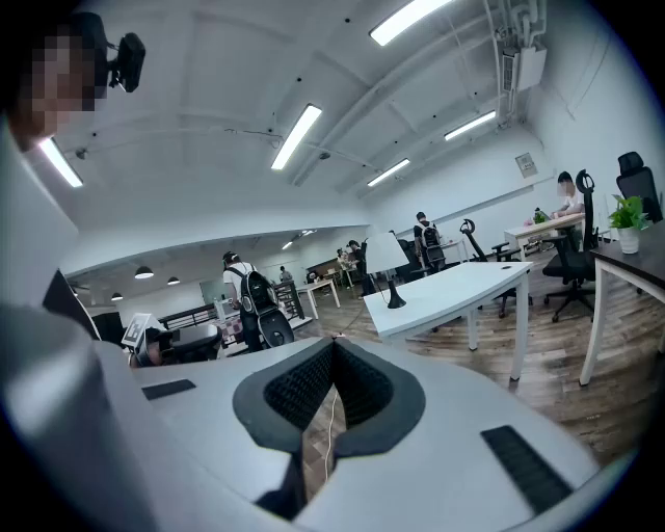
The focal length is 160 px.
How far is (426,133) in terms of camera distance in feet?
8.70

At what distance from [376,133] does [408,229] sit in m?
2.95

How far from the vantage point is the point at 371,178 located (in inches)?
177.32

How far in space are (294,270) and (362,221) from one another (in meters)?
2.92

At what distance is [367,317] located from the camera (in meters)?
2.79

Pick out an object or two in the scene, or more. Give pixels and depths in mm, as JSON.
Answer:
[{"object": "table", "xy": [463, 286], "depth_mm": 690}, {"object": "lamp", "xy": [389, 255], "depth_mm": 725}]

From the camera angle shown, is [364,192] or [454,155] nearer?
[454,155]

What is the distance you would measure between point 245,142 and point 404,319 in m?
3.53

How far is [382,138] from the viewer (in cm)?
300.6

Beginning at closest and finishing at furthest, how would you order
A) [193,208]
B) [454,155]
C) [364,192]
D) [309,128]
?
[309,128]
[193,208]
[454,155]
[364,192]

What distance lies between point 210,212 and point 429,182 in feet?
18.39

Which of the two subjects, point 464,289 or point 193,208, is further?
point 193,208

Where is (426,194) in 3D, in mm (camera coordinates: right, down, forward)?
(2708, -1979, 4033)

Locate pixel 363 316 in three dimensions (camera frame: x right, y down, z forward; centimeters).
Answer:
(55.8, 103.8, 290.5)

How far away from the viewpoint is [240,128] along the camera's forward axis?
192.7 centimetres

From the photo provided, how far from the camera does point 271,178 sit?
3586 millimetres

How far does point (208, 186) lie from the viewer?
2.67 meters

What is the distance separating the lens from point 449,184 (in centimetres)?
347.1
